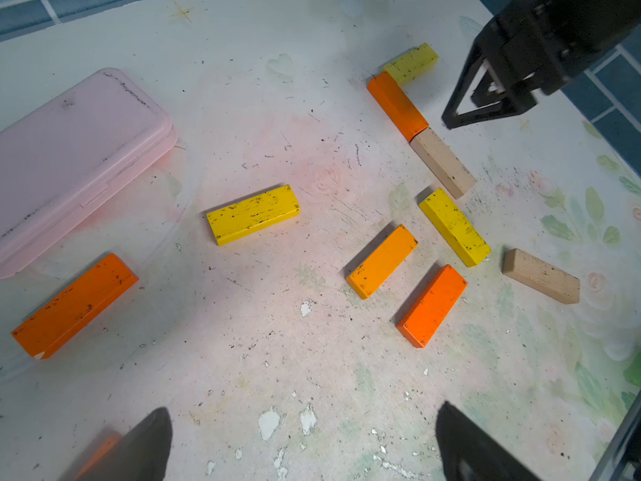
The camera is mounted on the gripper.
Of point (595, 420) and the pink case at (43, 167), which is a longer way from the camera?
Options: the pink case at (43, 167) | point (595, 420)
point (595, 420)
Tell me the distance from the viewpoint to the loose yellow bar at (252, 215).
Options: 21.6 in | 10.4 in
10.4 in
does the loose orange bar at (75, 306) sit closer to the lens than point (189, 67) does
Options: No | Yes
Yes
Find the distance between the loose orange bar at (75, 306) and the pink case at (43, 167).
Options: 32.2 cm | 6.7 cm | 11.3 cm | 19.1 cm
11.3 cm
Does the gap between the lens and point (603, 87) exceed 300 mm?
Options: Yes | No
Yes
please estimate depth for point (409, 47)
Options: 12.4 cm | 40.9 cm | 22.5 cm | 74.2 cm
40.9 cm
